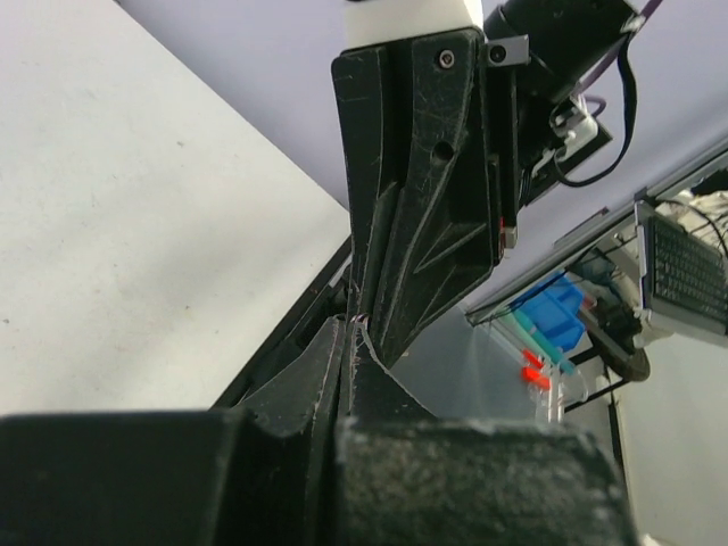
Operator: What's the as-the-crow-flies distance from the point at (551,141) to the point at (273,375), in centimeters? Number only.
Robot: 46.1
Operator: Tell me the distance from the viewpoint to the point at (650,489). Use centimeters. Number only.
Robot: 222.1
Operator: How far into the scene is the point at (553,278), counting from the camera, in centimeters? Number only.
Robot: 87.0
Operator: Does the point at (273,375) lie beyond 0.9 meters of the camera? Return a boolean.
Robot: False
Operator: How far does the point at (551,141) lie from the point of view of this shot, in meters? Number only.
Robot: 0.280
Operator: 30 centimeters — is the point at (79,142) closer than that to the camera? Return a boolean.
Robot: False
